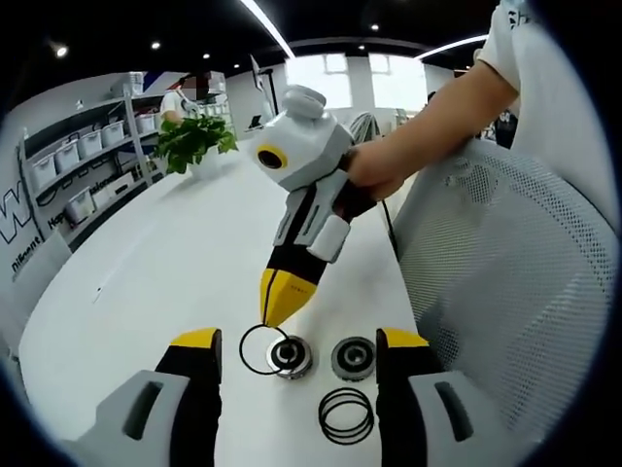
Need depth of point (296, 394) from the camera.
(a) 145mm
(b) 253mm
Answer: a
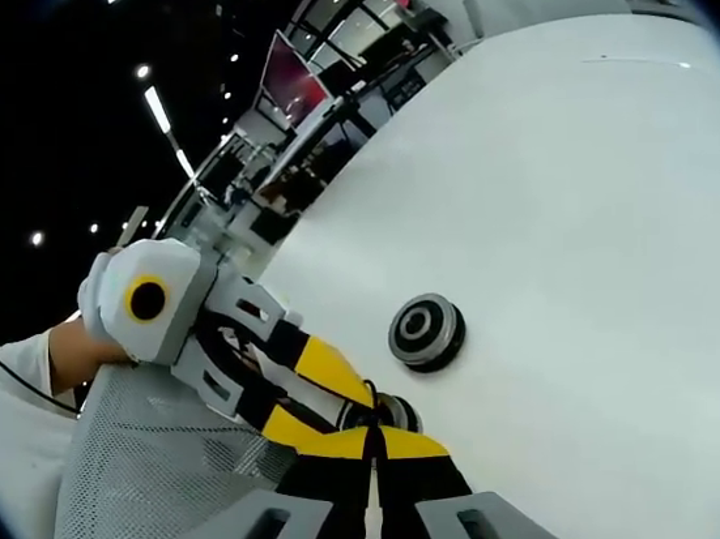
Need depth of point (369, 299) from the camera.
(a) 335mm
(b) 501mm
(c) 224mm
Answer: c
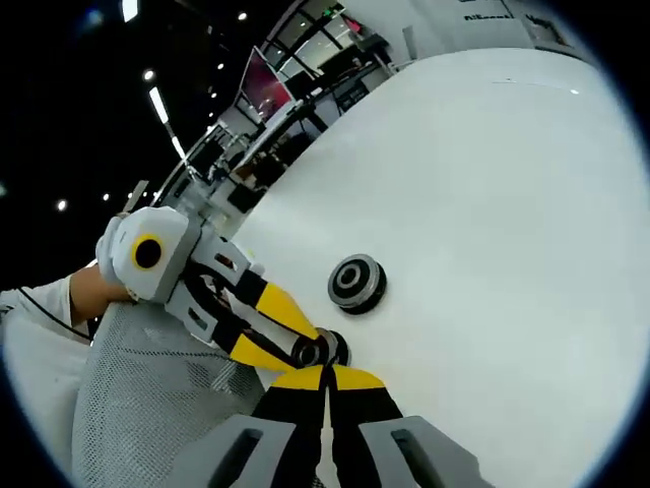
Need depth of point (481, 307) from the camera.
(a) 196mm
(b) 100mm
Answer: b
